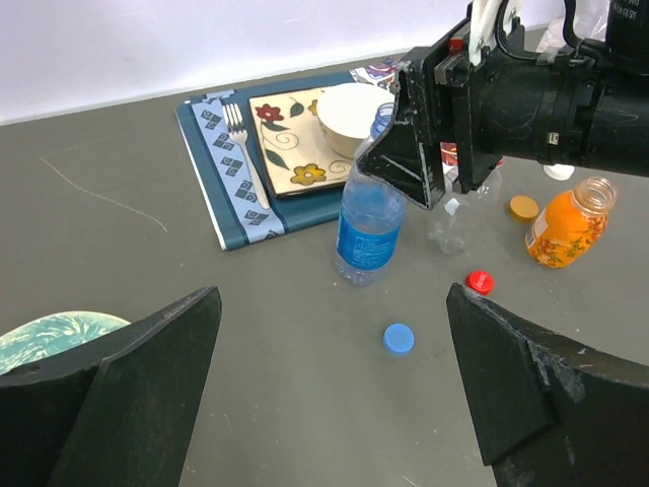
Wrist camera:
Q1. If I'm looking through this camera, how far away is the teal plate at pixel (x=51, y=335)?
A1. It's roughly 0.39 m from the lens.

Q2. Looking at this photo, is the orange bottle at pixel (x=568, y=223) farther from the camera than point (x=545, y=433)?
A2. Yes.

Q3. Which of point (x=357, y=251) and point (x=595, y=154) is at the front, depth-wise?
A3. Point (x=595, y=154) sits closer.

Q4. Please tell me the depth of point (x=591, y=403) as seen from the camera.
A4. I'd estimate 0.06 m.

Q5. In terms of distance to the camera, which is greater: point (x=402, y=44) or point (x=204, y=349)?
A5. I think point (x=402, y=44).

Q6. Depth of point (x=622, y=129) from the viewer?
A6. Looks like 0.18 m.

